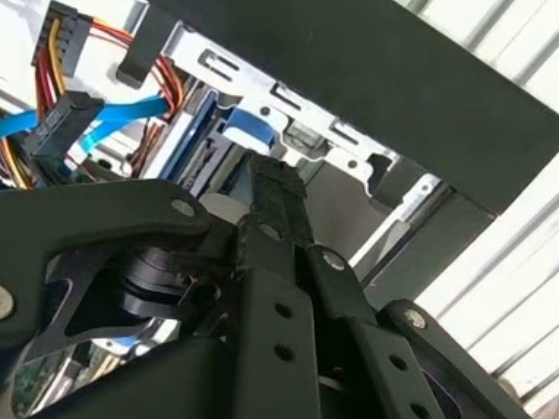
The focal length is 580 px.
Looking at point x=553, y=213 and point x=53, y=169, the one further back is point x=553, y=213.
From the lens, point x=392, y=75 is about 17cm away.
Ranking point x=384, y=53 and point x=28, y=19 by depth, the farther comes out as point x=28, y=19.
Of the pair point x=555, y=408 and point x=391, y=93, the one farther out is point x=555, y=408.
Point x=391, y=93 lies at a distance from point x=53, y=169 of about 20cm.
